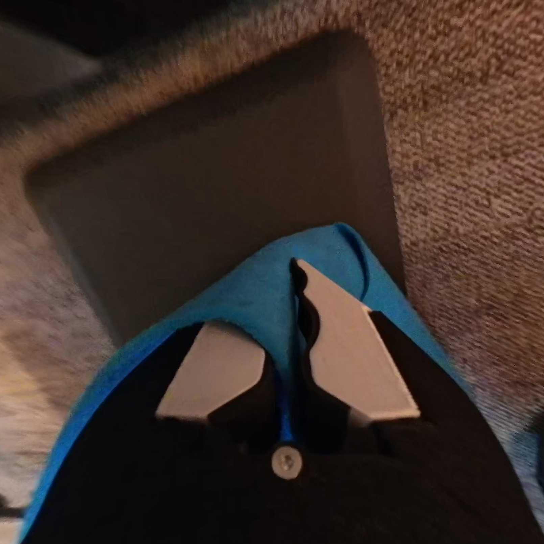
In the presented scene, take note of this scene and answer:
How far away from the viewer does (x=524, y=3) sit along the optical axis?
8.95 inches

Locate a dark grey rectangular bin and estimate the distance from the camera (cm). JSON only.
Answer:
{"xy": [213, 173], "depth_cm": 34.9}

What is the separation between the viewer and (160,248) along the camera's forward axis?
0.409m

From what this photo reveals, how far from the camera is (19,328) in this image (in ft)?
1.882

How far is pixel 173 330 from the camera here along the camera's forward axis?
9.0 centimetres

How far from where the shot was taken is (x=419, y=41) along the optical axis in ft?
0.840

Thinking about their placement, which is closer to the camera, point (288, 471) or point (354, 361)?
point (288, 471)

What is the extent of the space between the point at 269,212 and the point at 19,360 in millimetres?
650

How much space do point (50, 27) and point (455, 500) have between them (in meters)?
0.414

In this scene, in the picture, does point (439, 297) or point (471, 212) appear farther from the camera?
point (439, 297)

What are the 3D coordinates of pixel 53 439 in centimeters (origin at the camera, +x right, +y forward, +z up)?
(-54.2, 70.9, -42.5)

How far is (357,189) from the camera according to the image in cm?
31.0

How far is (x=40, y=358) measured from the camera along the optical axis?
594 millimetres

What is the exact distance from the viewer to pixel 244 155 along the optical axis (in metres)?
0.332

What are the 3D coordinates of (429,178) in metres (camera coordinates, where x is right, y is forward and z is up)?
(0.173, 0.289, 0.099)

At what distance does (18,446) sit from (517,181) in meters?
1.205

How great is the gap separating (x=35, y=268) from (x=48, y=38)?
35.6 centimetres

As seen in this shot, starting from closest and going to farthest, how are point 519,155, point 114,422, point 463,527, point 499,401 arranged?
point 463,527 → point 114,422 → point 519,155 → point 499,401
